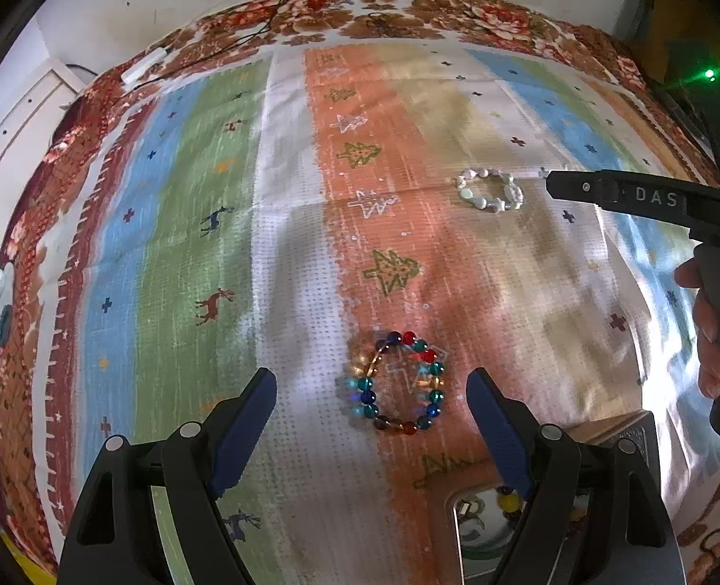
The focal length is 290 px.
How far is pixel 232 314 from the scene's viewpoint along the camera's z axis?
0.664 feet

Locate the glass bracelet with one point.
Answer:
[398, 384]

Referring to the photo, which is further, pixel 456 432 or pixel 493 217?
pixel 493 217

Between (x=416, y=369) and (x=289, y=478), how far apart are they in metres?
0.110

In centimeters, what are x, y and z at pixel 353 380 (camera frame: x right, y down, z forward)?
(-0.5, 5.6, 18.2)

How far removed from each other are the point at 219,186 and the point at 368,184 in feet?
0.487

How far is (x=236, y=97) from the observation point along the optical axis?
0.335 meters

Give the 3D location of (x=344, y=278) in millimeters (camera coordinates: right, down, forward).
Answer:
(-12, -10, 214)

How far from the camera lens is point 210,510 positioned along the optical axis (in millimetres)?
45

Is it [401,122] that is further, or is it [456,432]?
[401,122]

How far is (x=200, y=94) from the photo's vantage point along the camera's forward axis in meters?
0.356

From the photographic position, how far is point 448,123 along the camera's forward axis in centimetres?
28.8

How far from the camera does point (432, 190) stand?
0.810 ft

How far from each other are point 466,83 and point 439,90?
0.204ft

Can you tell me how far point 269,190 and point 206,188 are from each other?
0.240ft

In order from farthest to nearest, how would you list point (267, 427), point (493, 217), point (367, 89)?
point (367, 89) → point (493, 217) → point (267, 427)

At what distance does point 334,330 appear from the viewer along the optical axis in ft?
0.646

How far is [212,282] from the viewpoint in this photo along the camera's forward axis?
0.214 m
